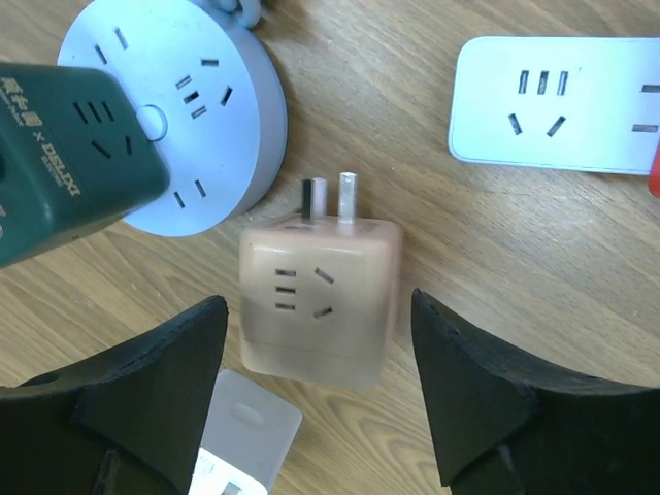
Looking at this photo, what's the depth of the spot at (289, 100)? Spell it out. Nineteen centimetres
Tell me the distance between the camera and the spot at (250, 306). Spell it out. Fifteen centimetres
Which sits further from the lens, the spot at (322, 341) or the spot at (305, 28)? The spot at (305, 28)
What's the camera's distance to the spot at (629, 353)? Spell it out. Eighteen centimetres
